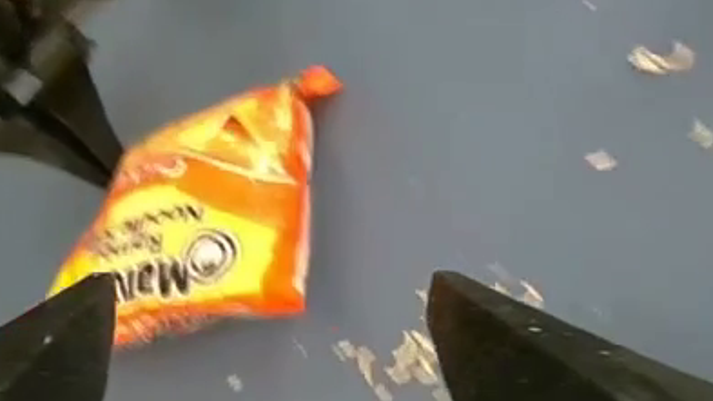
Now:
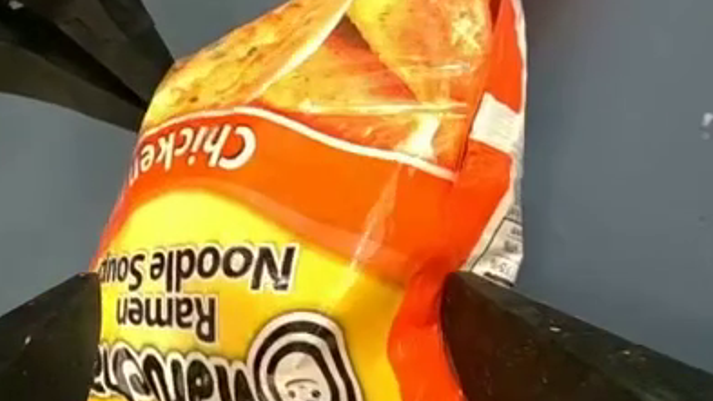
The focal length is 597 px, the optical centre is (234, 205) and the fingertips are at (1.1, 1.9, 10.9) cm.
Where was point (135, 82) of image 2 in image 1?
[101, 155]
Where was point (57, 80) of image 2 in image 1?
[56, 150]
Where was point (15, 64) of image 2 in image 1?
[34, 140]
